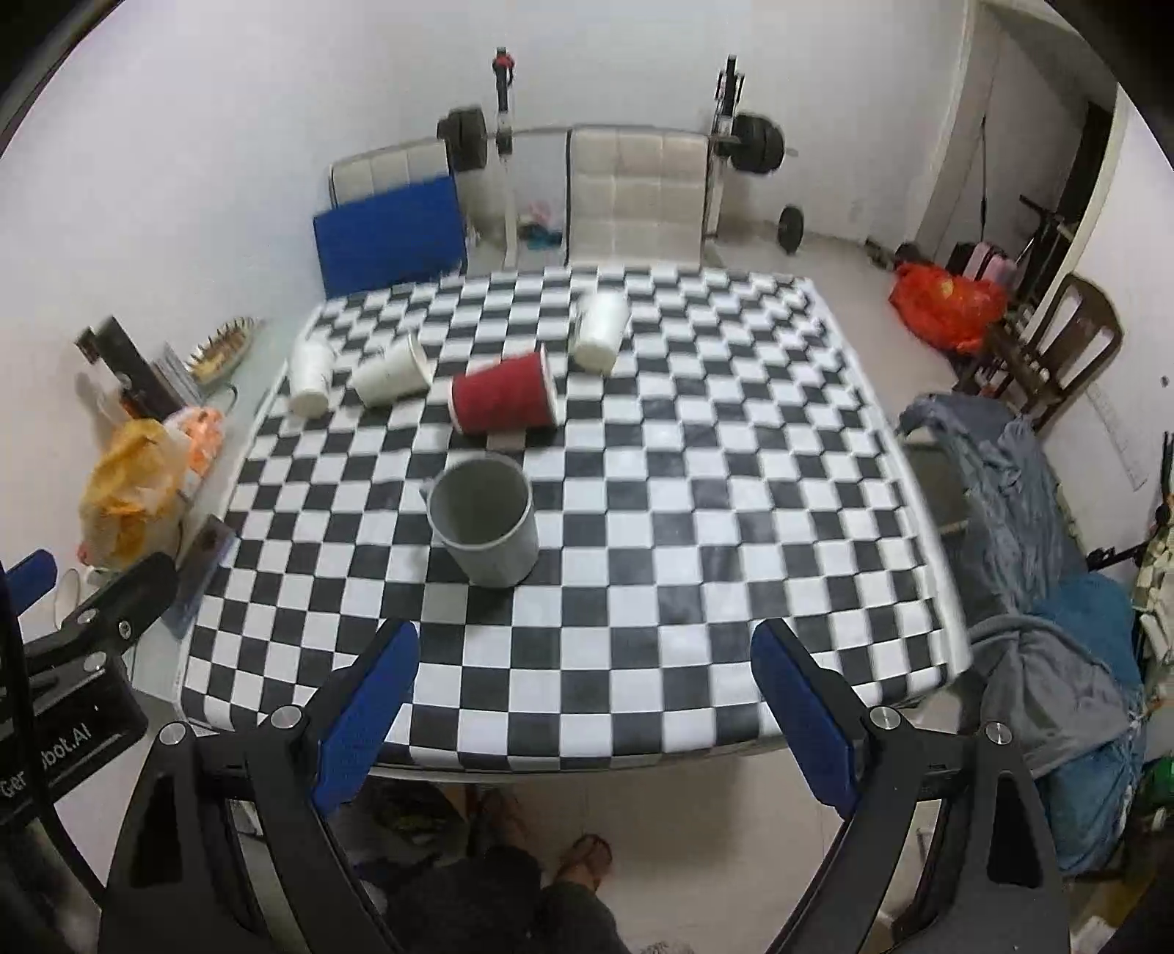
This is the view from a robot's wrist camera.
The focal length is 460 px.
The estimated width of the red ribbed paper cup at pixel [511, 395] is 0.070 m.
Of the white paper cup at pixel [397, 372] and the grey mug, the lower depth value goes to the grey mug.
The scene depth at the red ribbed paper cup at pixel [511, 395] is 0.448 m.
